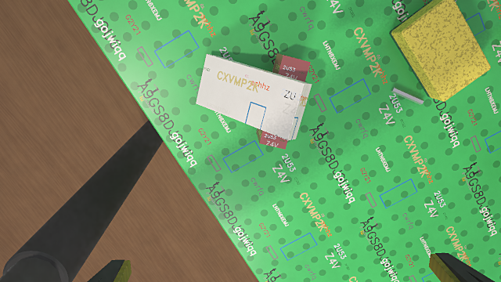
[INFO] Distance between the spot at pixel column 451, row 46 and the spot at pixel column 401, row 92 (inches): 3
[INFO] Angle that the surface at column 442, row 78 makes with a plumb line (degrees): 90
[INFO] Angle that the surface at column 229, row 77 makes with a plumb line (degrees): 53
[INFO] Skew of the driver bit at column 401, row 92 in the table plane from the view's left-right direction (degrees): 23
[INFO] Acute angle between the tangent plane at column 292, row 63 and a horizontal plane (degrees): 0
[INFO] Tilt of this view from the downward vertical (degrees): 16
